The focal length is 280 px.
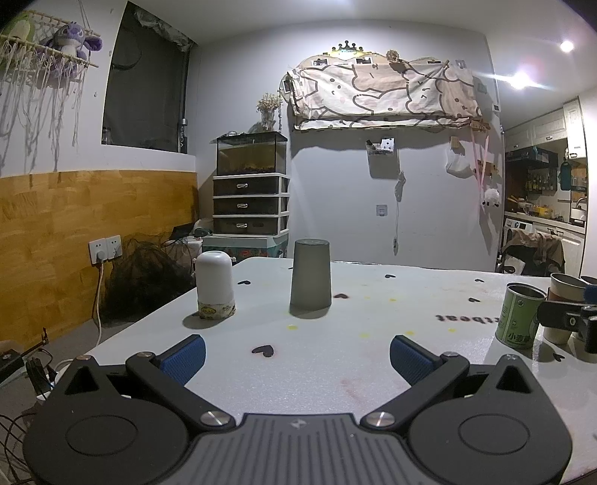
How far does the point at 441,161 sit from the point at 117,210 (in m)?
1.441

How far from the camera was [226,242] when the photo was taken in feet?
3.893

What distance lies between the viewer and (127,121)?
1.010 m

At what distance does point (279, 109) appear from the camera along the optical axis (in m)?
1.316

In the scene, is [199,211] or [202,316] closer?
[202,316]

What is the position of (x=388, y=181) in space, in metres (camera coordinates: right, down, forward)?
(0.427, -0.297, 1.266)

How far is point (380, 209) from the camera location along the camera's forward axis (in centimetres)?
129.8

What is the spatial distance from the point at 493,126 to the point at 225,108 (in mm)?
1426

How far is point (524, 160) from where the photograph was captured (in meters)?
2.317

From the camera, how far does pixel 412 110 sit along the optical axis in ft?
3.723

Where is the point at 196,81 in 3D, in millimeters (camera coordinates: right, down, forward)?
(-608, -993, 1410)

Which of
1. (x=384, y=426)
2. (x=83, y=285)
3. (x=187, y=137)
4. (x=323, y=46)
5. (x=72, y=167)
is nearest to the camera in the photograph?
(x=384, y=426)

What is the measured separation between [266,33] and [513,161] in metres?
3.025

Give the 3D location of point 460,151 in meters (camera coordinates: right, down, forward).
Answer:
(0.780, -0.462, 1.135)

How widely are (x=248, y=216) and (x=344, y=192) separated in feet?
1.560

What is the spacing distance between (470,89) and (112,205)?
1669 mm

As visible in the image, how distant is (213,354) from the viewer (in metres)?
0.316

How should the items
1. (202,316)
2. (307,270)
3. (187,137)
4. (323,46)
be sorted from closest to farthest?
(202,316) → (307,270) → (323,46) → (187,137)

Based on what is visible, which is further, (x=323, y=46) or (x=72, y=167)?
(x=323, y=46)

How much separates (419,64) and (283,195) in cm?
98.3

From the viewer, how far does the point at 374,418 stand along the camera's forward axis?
5.6 cm

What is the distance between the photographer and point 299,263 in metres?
0.465
